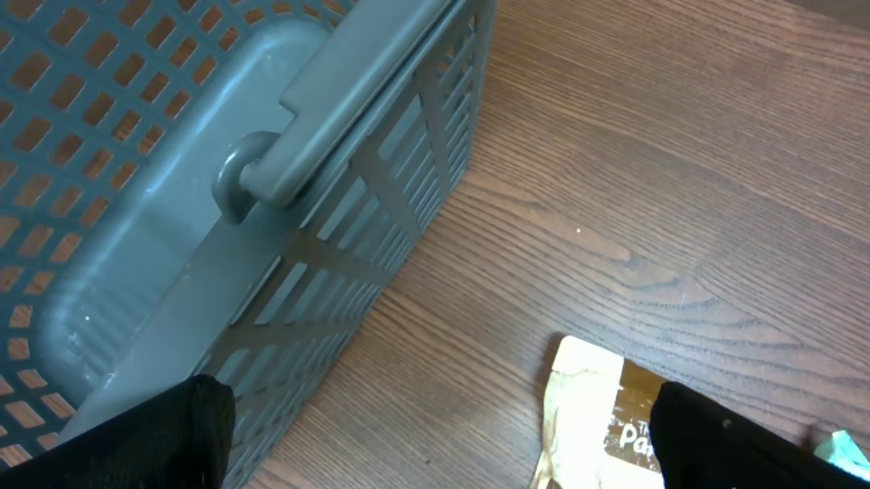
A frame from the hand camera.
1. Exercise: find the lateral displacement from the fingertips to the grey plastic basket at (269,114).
left: 14.7 cm
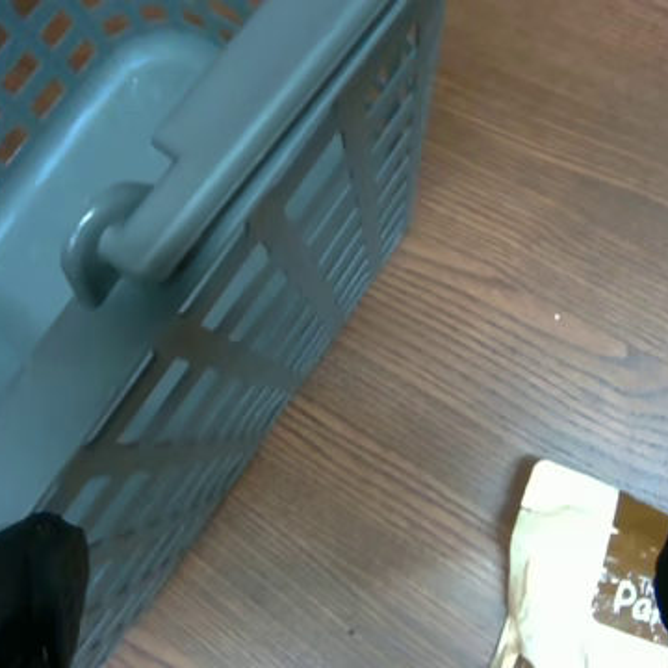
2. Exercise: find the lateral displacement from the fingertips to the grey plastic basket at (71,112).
left: 19.1 cm
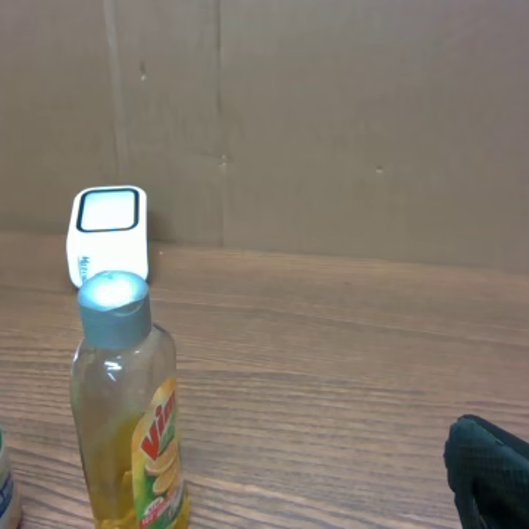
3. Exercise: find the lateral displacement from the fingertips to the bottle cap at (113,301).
left: 4.5 cm
